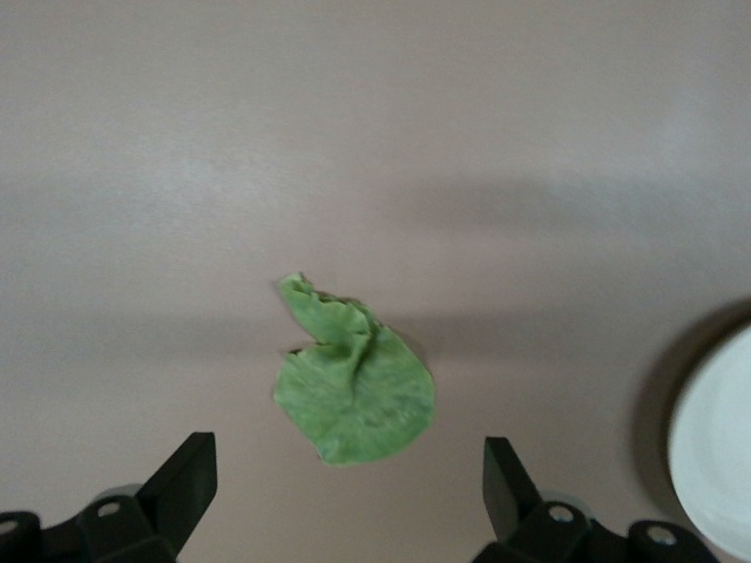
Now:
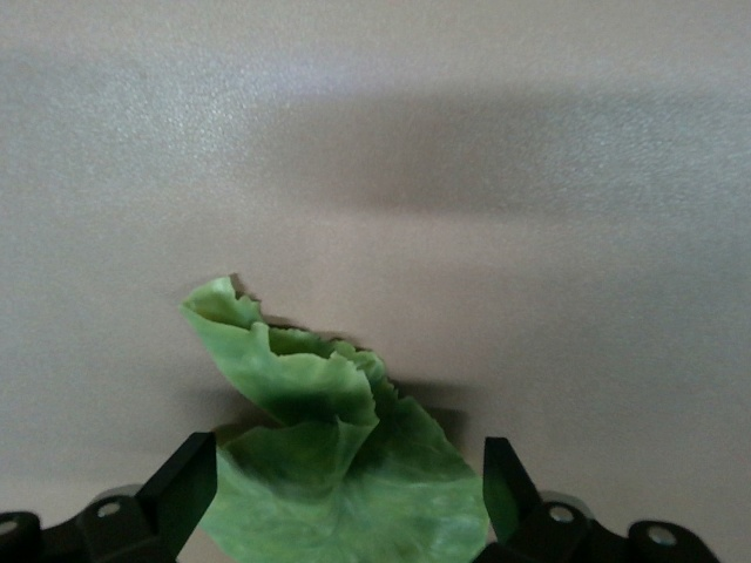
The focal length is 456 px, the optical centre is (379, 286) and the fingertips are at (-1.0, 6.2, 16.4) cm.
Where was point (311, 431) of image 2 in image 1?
[340, 344]
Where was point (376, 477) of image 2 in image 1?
[373, 372]
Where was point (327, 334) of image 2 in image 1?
[345, 297]
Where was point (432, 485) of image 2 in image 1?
[402, 373]
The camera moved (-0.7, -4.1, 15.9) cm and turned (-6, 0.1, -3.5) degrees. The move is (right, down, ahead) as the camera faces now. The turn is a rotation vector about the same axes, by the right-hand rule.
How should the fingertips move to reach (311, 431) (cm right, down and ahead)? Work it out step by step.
Same point in image 1: (340, 344)
Lens distortion: small
Corrected for the turn = (340, 344) rotated by (6, -0.1, 3.5) degrees = (338, 293)
Shift in y = 293 − 431 = -138 px
Pixels from centre = 293 − 286 = 7 px
Depth = (focal length × move down − pixels from centre × move ahead) ÷ shift = (456 × (-4.1) − 7 × 15.9) ÷ (-138) = (-1869.6 − 111.3) ÷ (-138) = -1980.9 ÷ (-138) = 14.4 cm
Right of the camera = (x − centre x) × depth ÷ focal length = (311 − 379) × 14.4 ÷ 456 = -2.1 cm
Down from the camera = (y − centre y) × depth ÷ focal length = (431 − 286) × 14.4 ÷ 456 = 4.6 cm
From the fingertips = (right, down, depth) − fingertips = (-2.1, 4.6, 14.4) − (-1.0, 6.2, 16.4) = (-1.1, -1.6, -2.0) cm
Would closing now pinch that exact spot? no
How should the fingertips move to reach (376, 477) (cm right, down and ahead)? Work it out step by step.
Same point in image 1: (373, 372)
Lens distortion: small
Corrected for the turn = (373, 372) rotated by (6, -0.1, 3.5) degrees = (369, 323)
Shift in y = 323 − 477 = -154 px
Pixels from centre = 323 − 286 = 37 px
Depth = (focal length × move down − pixels from centre × move ahead) ÷ shift = (456 × (-4.1) − 37 × 15.9) ÷ (-154) = (-1869.6 − 588.3) ÷ (-154) = -2457.9 ÷ (-154) = 16.0 cm
Right of the camera = (x − centre x) × depth ÷ focal length = (376 − 379) × 16.0 ÷ 456 = -0.1 cm
Down from the camera = (y − centre y) × depth ÷ focal length = (477 − 286) × 16.0 ÷ 456 = 6.7 cm
From the fingertips = (right, down, depth) − fingertips = (-0.1, 6.7, 16.0) − (-1.0, 6.2, 16.4) = (0.9, 0.5, -0.4) cm
Would closing now pinch that exact spot? yes
